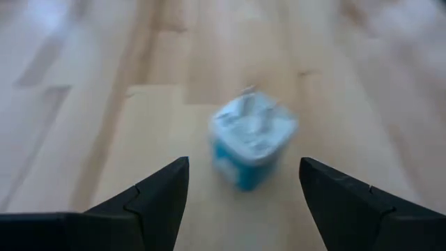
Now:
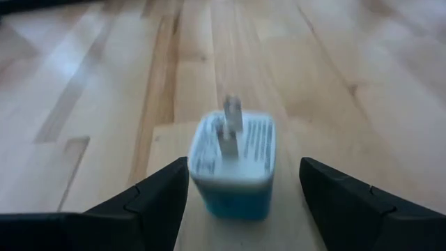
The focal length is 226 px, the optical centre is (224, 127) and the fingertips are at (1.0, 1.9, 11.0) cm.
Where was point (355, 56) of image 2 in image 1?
[313, 47]
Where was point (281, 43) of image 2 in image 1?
[254, 25]
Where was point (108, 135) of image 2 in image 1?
[86, 87]
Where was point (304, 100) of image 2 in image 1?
[260, 78]
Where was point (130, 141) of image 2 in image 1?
[106, 95]
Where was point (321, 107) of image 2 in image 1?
[273, 86]
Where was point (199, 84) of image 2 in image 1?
[175, 53]
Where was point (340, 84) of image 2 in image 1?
[293, 69]
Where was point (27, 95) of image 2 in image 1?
[7, 39]
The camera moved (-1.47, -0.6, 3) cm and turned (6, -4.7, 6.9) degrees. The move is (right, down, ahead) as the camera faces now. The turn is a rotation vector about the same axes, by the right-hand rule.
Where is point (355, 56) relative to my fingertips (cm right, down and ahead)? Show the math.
Match in image 1: (313, 47)
Lens distortion: small
With the camera's turn undone = (313, 47) rotated by (-6, 4.7, -6.9) degrees = (323, 59)
Shift in x = 323 - 355 = -32 px
Pixels from centre = 323 - 224 = 99 px
Depth = (focal length × move right - pixels from centre × move ahead) / shift = (226 × (-1.47) - 99 × 3) / (-32) = (-332.22 - 297) / (-32) = -629.22 / (-32) = 19.7 cm
Right of the camera = (x - centre x) × depth / focal length = (355 - 224) × 19.7 / 226 = 11.4 cm
Down from the camera = (y - centre y) × depth / focal length = (56 - 127) × 19.7 / 226 = -6.2 cm
Offset = (right, down, depth) - fingertips = (11.4, -6.2, 19.7) - (1.0, 1.9, 11.0) = (10.4, -8.1, 8.7) cm
Is that point where the fingertips would close? no
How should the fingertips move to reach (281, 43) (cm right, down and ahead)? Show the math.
Match in image 1: (254, 25)
Lens distortion: small
With the camera's turn undone = (254, 25) rotated by (-6, 4.7, -6.9) degrees = (261, 47)
Shift in x = 261 - 281 = -20 px
Pixels from centre = 261 - 224 = 37 px
Depth = (focal length × move right - pixels from centre × move ahead) / shift = (226 × (-1.47) - 37 × 3) / (-20) = (-332.22 - 111) / (-20) = -443.22 / (-20) = 22.2 cm
Right of the camera = (x - centre x) × depth / focal length = (281 - 224) × 22.2 / 226 = 5.6 cm
Down from the camera = (y - centre y) × depth / focal length = (43 - 127) × 22.2 / 226 = -8.3 cm
Offset = (right, down, depth) - fingertips = (5.6, -8.3, 22.2) - (1.0, 1.9, 11.0) = (4.6, -10.2, 11.2) cm
Is that point where the fingertips would close? no
